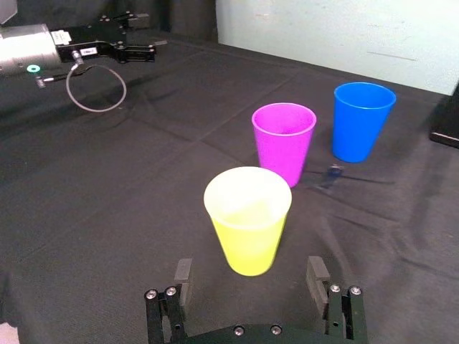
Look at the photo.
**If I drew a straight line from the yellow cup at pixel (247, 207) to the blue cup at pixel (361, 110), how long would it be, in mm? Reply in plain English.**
The distance of the yellow cup at pixel (247, 207) from the blue cup at pixel (361, 110) is about 166 mm.

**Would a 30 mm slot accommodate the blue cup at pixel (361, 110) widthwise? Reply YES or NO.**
NO

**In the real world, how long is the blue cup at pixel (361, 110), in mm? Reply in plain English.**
From one end to the other, the blue cup at pixel (361, 110) is roughly 95 mm.

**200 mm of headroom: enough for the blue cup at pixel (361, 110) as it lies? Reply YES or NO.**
YES

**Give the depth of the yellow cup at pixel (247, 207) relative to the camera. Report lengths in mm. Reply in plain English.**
Along the camera's viewing axis, the yellow cup at pixel (247, 207) is 237 mm out.

